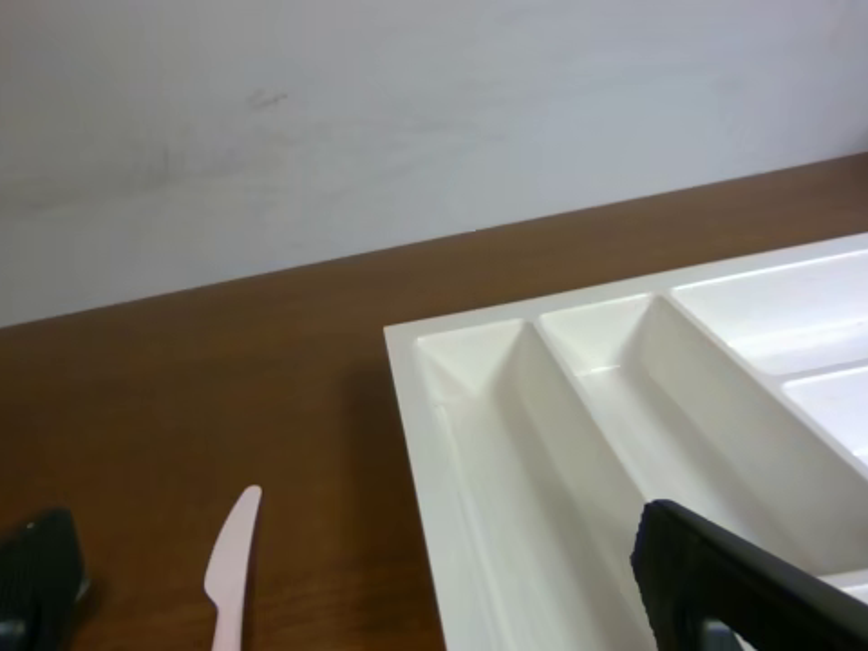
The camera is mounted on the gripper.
lateral correction for the knife - Left 7 cm.
jaw tips to the tray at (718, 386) forward along the tool axis - 20 cm.
the knife vertical alignment error from the gripper axis, hand camera - Down 18 cm.
the tray offset from gripper (L/R) - Right 19 cm.
